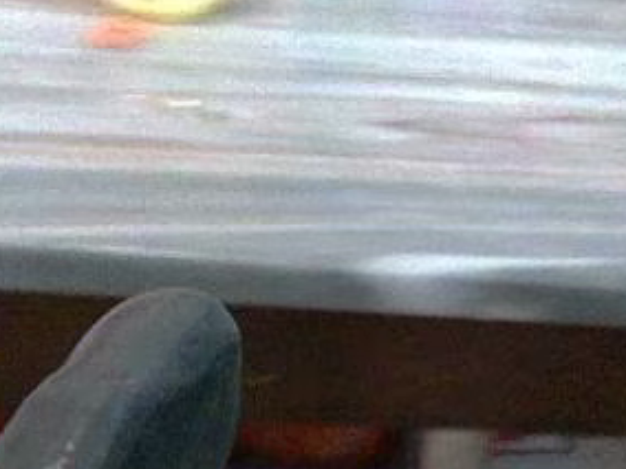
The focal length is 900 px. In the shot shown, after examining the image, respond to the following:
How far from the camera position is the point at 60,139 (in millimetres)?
333

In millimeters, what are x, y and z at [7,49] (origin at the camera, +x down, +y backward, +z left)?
(-78, -415, 126)

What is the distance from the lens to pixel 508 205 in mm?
314

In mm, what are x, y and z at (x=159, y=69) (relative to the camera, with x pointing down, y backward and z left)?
(-70, -408, 63)

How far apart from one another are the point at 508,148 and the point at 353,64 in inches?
4.33

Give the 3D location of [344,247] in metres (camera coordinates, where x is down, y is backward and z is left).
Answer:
(0.004, -0.277, -0.011)

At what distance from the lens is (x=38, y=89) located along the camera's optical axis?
374 mm

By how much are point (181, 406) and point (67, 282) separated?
7.89 inches

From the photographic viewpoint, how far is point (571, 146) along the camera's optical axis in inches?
14.60

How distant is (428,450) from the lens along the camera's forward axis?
0.91m

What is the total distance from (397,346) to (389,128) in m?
0.11

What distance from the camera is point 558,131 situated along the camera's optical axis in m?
0.39

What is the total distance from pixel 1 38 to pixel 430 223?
230 mm

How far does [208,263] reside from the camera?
0.887 feet

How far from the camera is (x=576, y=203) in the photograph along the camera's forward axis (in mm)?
319

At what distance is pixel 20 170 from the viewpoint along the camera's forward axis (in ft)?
1.01

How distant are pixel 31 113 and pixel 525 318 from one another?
19.5 centimetres
